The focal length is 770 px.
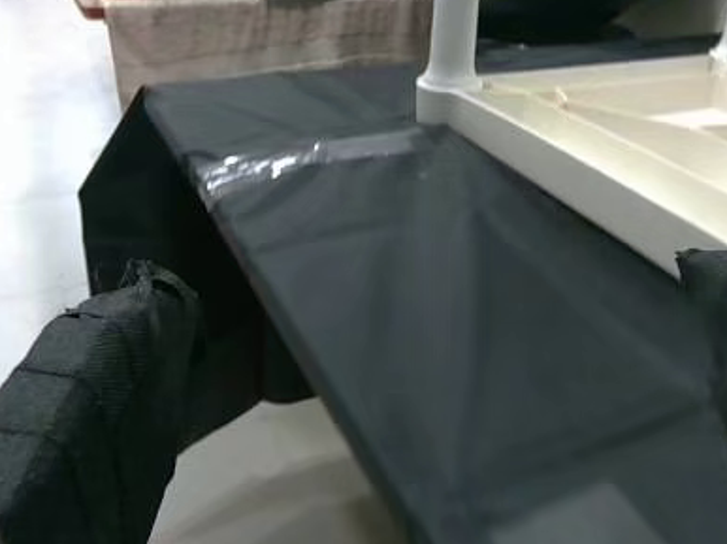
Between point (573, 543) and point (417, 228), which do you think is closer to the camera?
point (573, 543)

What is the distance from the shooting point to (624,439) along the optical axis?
0.314m

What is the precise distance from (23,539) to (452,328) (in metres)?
0.323

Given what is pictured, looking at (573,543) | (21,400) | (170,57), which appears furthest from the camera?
(170,57)

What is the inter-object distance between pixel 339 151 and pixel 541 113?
0.514ft

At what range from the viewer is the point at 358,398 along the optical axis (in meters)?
0.337

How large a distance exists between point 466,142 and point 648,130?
0.137 m

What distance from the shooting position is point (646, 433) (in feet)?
1.037

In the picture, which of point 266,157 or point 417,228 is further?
point 266,157

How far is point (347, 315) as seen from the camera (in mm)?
390

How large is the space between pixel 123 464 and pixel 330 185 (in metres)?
0.448

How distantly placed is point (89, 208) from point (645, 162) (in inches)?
21.13

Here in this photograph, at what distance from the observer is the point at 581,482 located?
0.294m

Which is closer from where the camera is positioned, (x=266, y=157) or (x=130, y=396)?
(x=130, y=396)

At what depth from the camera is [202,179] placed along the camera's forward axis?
537mm

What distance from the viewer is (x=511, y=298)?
1.322 ft

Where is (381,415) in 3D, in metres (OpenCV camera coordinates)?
(0.009, 0.060, 0.327)

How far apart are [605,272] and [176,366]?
36.7cm

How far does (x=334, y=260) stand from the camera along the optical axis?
1.431ft

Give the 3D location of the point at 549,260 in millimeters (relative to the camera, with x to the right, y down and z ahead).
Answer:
(107, -6, 437)

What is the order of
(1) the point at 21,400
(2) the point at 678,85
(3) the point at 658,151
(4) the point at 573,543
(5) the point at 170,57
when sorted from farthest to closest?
(5) the point at 170,57
(2) the point at 678,85
(3) the point at 658,151
(4) the point at 573,543
(1) the point at 21,400

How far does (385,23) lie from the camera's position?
4.167 feet

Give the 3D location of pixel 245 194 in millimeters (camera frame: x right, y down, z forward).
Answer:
(-76, -51, 511)
